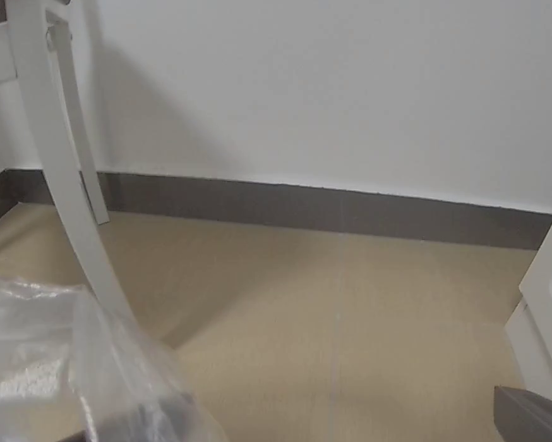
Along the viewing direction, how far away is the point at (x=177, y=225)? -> The scene depth at the point at (x=177, y=225) is 64.2 cm.
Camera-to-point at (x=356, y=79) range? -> The camera is separated from the point at (x=356, y=79) by 45.6 cm.
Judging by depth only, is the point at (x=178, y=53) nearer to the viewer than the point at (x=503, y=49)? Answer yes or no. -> no
